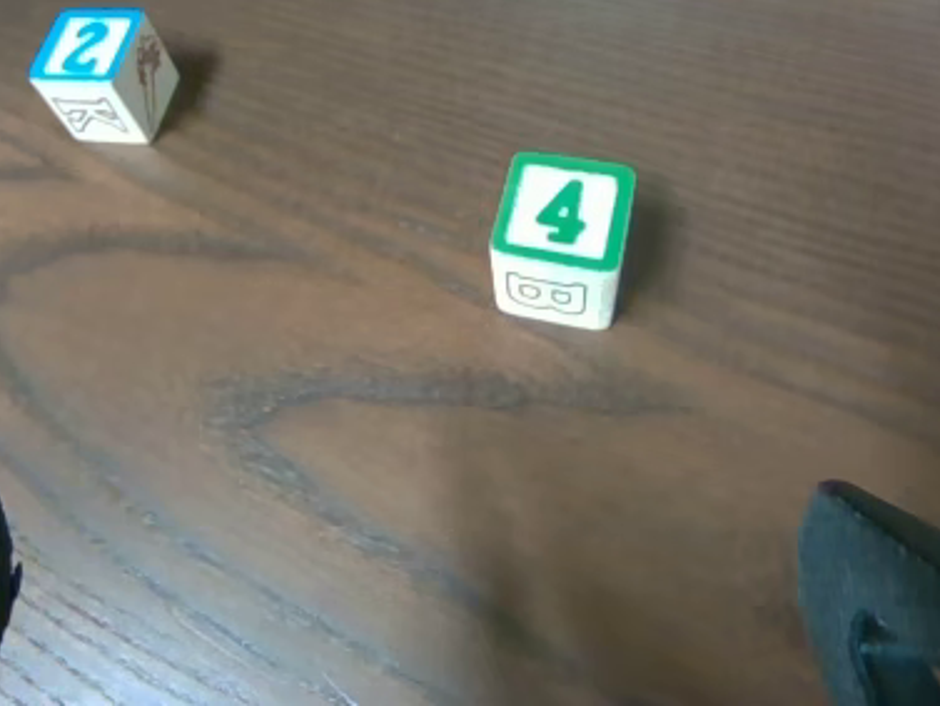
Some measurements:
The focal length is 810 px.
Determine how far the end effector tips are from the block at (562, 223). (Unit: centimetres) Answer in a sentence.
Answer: The gap between the jaw tips and the block at (562, 223) is about 10.9 cm.
